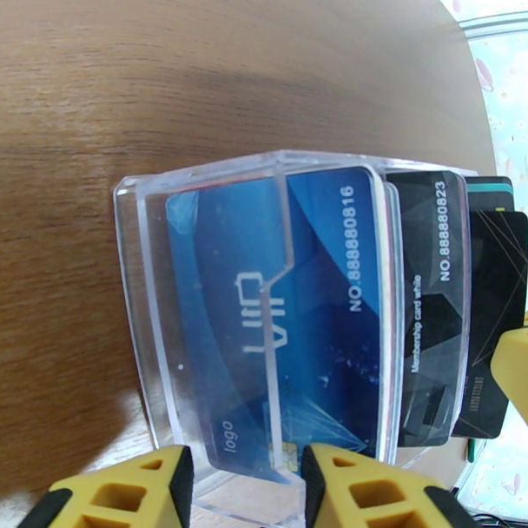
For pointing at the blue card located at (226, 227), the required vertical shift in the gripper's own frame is up.
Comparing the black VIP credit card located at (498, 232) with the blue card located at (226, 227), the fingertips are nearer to the blue card.
